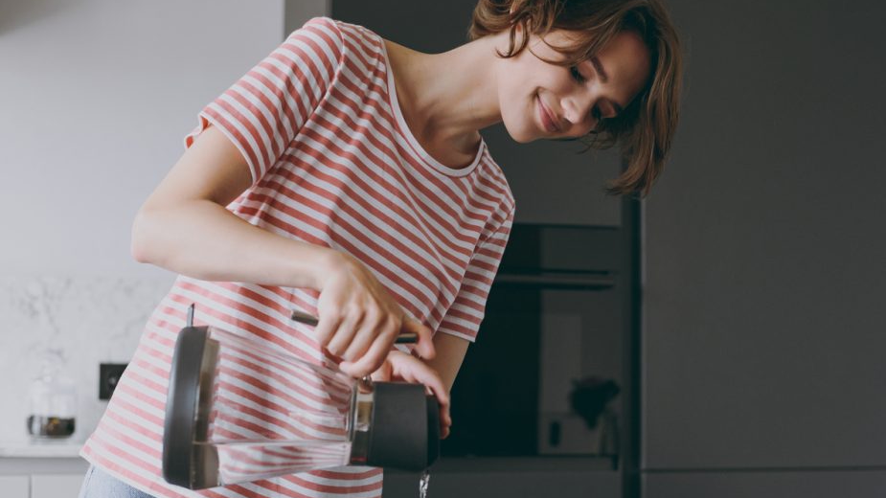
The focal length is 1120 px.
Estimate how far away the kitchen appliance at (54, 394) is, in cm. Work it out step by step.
Endpoints: (54, 348), (49, 441)
Real span ≈ 22.0 cm
Span in the image = √((54 − 49)² + (441 − 348)²) = 93 px
Distance from the camera = focal length × real span / span in the image = 1120 × 22.0 / 93 = 264.9 cm
